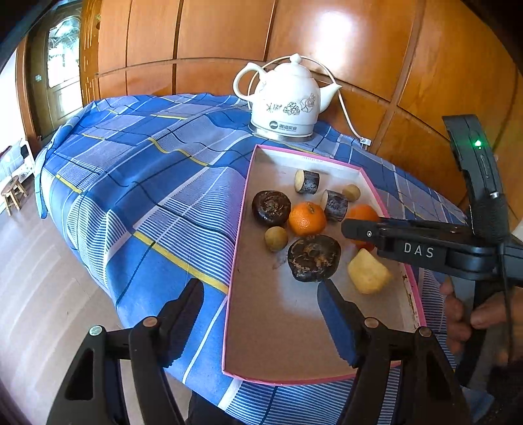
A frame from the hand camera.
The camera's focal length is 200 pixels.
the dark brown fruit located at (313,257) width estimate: 4.8 cm
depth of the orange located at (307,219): 19.5 cm
